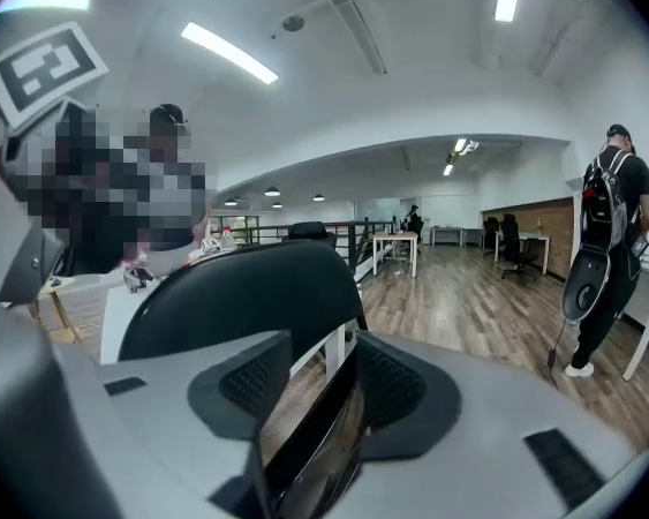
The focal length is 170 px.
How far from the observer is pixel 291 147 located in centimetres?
301.6

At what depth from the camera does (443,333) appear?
4.466ft

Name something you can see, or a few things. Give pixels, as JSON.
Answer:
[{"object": "rounded backrest", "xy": [247, 290]}, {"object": "glossy black seat panel", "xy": [324, 439]}]

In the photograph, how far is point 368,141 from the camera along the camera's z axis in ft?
7.645

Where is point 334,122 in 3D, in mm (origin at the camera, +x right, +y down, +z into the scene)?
(195, -2342, 2493)

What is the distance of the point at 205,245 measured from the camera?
78.7cm

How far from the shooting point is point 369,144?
2337 millimetres

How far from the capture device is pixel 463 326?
1390mm

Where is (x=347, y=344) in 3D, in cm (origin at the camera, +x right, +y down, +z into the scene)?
(19.7, 72.1, 141.0)

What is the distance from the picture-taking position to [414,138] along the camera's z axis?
201.5 centimetres

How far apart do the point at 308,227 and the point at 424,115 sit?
2363 mm

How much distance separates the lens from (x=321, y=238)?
1.682 meters
